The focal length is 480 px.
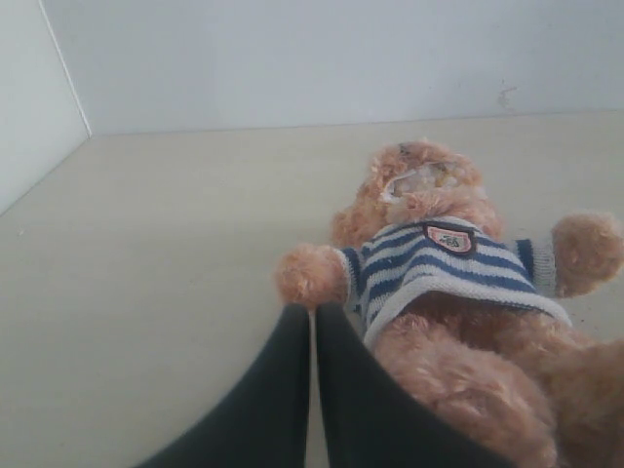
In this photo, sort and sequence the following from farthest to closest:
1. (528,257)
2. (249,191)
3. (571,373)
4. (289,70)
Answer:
(289,70), (249,191), (528,257), (571,373)

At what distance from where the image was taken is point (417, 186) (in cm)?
37.2

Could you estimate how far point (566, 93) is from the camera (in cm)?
63.3

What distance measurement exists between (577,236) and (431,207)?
0.300 ft

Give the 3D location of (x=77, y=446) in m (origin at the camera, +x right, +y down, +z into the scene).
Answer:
(-0.147, 0.148, 0.307)

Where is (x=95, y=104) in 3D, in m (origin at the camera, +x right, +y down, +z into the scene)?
(-0.319, -0.160, 0.719)

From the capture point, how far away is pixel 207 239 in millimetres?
485

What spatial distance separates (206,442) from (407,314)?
0.206m

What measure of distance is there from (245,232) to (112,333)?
0.514 feet

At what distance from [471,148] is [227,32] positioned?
0.348 metres

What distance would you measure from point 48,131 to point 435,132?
20.54 inches

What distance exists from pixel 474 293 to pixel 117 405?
246 millimetres

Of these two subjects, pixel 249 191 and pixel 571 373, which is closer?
pixel 571 373

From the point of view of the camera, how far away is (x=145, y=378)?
34.5 centimetres

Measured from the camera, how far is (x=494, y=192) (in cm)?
50.2

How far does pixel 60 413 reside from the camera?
328 millimetres

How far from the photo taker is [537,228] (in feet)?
1.454

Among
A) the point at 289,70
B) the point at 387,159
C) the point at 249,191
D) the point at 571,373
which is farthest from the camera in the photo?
the point at 289,70

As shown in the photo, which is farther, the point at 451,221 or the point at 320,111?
the point at 320,111

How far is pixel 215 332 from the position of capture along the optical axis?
0.375m

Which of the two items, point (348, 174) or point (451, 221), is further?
point (348, 174)

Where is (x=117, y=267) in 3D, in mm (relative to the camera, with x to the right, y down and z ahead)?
(-184, 53, 462)

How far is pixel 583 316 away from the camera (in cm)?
35.0
